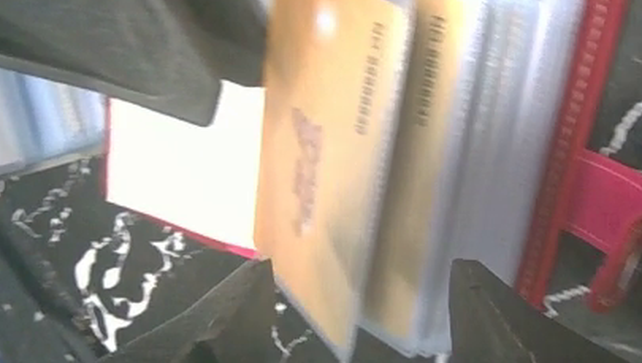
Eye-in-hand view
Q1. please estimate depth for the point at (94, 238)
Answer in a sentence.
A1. From where the picture was taken, the point at (94, 238) is about 304 mm away.

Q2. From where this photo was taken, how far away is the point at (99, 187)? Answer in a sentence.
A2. Relative to the camera, the point at (99, 187) sits at a depth of 293 mm.

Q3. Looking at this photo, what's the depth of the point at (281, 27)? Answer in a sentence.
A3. The camera's distance to the point at (281, 27) comes out to 179 mm.

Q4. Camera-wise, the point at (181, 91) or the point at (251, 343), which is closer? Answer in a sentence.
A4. The nearer to the camera, of the point at (181, 91) and the point at (251, 343), is the point at (251, 343).

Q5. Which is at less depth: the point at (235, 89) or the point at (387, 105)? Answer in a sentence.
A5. Of the point at (235, 89) and the point at (387, 105), the shallower in depth is the point at (387, 105).

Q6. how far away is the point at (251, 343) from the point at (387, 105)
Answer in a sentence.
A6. In the real scene, the point at (387, 105) and the point at (251, 343) are separated by 58 mm, point to point.

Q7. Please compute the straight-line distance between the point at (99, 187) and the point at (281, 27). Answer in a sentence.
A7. Taking depth into account, the point at (99, 187) and the point at (281, 27) are 147 mm apart.

